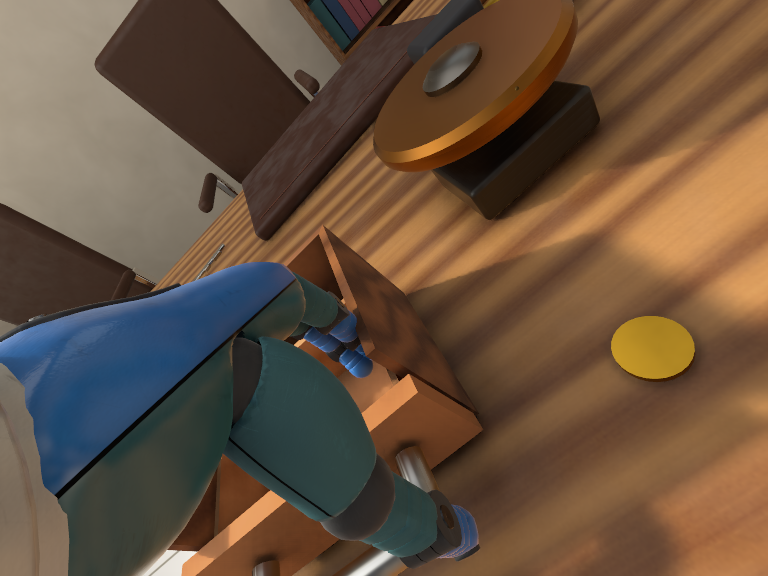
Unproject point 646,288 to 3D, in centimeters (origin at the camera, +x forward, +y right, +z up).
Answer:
(21.1, 15.5, 0.0)

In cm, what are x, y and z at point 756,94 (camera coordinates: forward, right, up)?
(22.9, 23.8, 12.4)

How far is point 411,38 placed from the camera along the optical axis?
63.2 centimetres

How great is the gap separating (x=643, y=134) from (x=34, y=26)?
9.571 feet

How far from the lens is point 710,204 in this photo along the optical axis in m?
0.213

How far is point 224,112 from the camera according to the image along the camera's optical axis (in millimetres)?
1608

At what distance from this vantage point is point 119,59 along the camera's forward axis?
55.21 inches

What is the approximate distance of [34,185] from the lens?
2283mm

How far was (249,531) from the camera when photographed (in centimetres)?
19.6

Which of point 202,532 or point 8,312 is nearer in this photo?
point 202,532

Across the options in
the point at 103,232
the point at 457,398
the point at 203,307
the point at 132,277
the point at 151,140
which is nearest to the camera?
the point at 203,307

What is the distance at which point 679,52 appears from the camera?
0.284 meters

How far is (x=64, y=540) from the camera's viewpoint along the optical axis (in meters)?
0.044

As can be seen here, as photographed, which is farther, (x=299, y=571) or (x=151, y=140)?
(x=151, y=140)

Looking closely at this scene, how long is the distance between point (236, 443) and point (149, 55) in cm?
188.2

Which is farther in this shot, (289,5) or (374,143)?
(289,5)

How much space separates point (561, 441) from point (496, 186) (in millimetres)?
195

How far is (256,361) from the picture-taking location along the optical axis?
8.2cm

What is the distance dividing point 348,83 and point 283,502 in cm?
77.3

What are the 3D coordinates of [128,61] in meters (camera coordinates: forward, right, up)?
(1.414, -1.010, 0.895)

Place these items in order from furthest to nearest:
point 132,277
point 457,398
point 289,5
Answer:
point 289,5 → point 132,277 → point 457,398

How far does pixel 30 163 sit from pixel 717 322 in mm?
3212

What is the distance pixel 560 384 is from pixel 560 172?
0.181 metres
